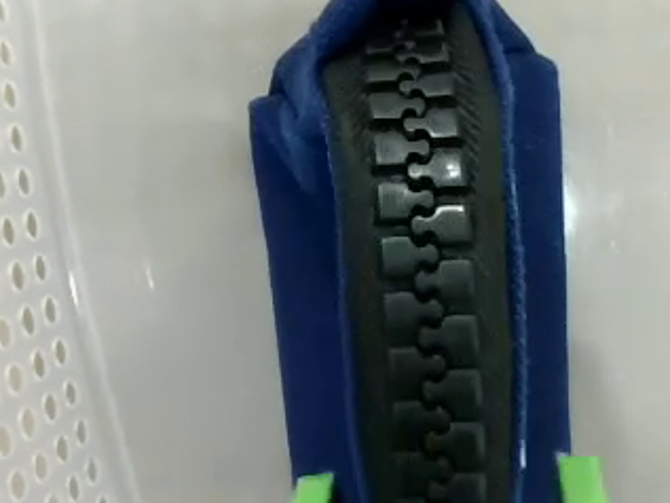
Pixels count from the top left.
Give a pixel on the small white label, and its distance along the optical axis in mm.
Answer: This image doesn't seem to have a small white label in it.
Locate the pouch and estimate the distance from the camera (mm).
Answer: column 430, row 309, 114 millimeters
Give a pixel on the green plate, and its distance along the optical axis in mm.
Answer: I don't see a green plate.
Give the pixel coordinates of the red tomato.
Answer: I can't see the red tomato here.
